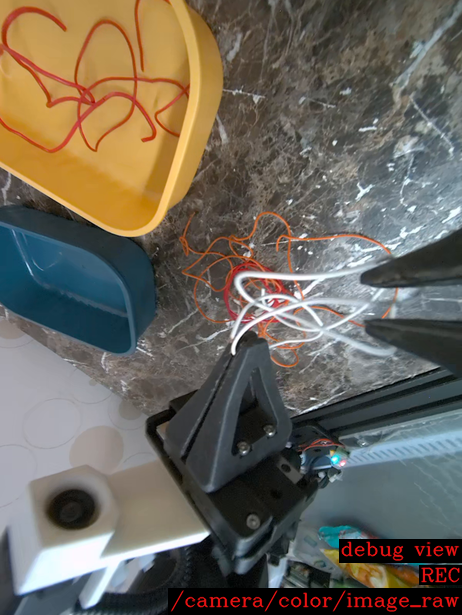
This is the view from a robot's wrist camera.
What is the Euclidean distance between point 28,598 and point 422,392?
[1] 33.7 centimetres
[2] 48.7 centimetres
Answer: 1
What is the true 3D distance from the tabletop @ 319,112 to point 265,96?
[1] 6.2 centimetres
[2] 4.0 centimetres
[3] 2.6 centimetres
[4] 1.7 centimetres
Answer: 2
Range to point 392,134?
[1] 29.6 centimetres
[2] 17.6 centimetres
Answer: 2
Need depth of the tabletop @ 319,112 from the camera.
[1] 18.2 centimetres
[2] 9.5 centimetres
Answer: 1
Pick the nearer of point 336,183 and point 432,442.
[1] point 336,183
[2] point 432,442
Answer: 1
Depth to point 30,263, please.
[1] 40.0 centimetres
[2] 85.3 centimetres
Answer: 1
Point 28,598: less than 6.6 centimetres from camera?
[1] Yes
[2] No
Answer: 2
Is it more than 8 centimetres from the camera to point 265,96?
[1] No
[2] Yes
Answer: 2
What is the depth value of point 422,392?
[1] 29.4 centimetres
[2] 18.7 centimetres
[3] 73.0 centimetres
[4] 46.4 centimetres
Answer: 1
